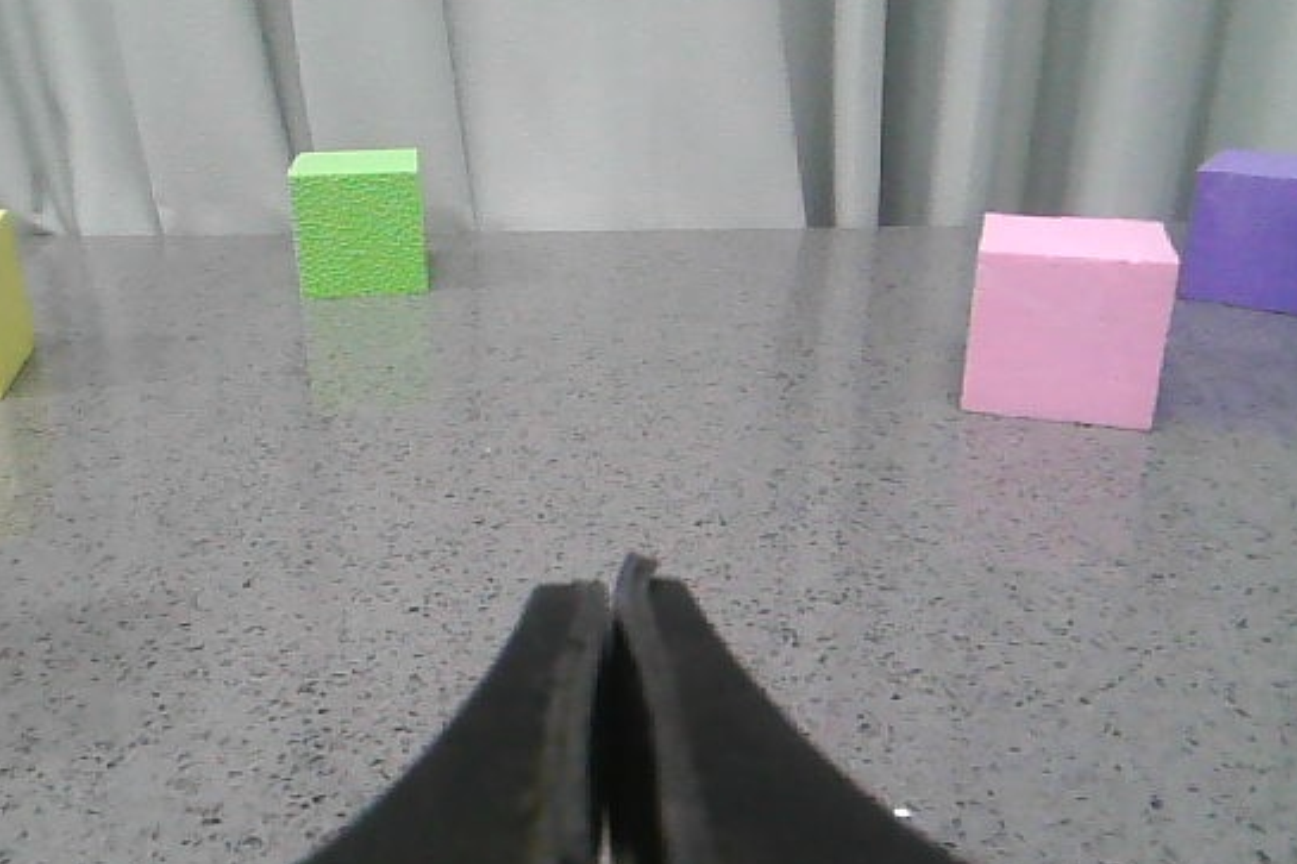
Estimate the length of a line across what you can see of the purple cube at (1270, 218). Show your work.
Physical span ~ 6.9 cm
Edges: (1257, 308), (1280, 155)
Apparent span = sqrt((1280 - 1257)**2 + (308 - 155)**2) = 155 px
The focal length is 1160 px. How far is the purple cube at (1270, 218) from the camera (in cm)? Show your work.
Distance = focal length * physical span / apparent span = 1160 * 6.9 / 155 = 51.6 cm
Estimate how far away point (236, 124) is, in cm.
66.5
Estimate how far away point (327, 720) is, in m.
0.262
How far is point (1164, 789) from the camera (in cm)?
23.5
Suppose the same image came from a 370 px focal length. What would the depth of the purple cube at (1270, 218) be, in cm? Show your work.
Distance = focal length * physical span / apparent span = 370 * 6.9 / 155 = 16.5 cm
